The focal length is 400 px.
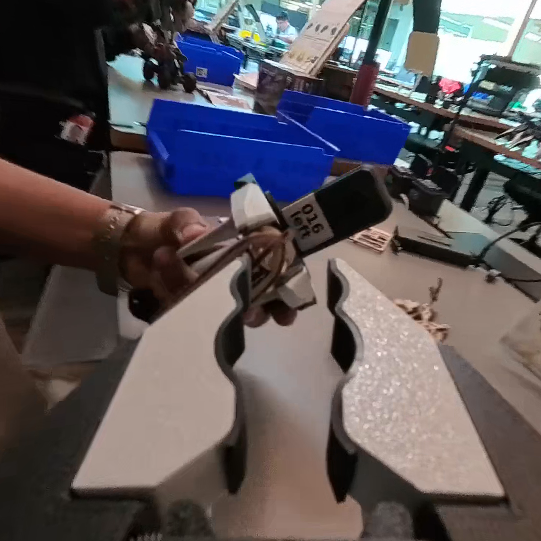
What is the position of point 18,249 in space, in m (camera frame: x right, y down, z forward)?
(-0.190, -0.013, 0.318)

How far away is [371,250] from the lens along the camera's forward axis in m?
0.626

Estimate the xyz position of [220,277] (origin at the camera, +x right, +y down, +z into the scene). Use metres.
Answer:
(-0.014, 0.003, 0.119)

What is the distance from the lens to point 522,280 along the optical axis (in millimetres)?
623

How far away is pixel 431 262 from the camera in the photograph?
63.4 centimetres

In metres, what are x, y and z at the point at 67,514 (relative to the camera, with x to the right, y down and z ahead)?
(-0.030, 0.037, 0.059)

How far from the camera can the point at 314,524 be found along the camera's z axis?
241 millimetres

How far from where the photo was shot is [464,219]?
0.868m

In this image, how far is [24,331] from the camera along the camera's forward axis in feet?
3.951

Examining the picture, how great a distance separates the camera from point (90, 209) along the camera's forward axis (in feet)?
1.029

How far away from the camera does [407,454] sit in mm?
65

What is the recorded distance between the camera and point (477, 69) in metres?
2.139
